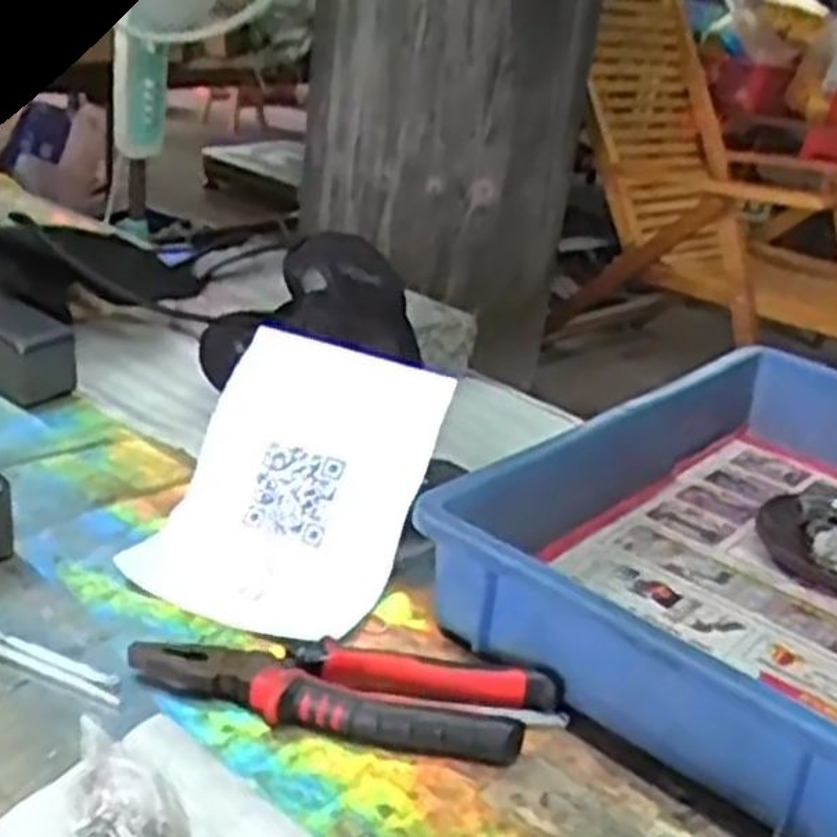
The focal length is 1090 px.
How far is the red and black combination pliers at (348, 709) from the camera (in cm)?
56.1
